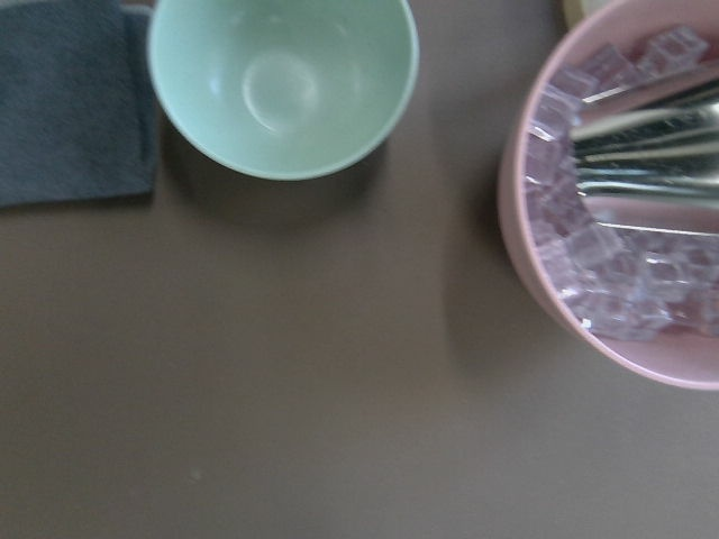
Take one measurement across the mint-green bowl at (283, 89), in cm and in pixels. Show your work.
Real size ≈ 12.6 cm
Opposite edges: (156, 89), (411, 89)
Size in the image = 411 - 156 = 255 px
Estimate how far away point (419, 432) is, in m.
0.32
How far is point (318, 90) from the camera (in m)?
0.31
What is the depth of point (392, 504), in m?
0.32
